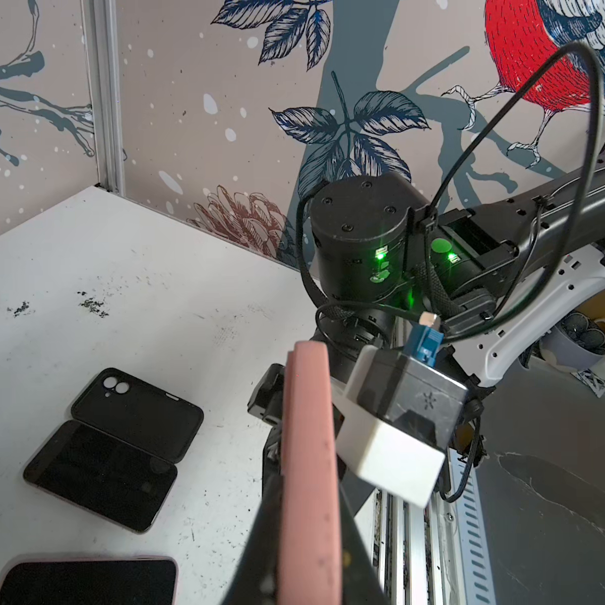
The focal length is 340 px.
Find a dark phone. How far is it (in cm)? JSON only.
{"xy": [86, 467], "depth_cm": 38.2}
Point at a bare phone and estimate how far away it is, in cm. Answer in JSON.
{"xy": [139, 581], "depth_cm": 32.7}
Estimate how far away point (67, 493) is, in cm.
36.0
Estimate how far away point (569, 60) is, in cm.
49.5
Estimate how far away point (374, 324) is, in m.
0.233
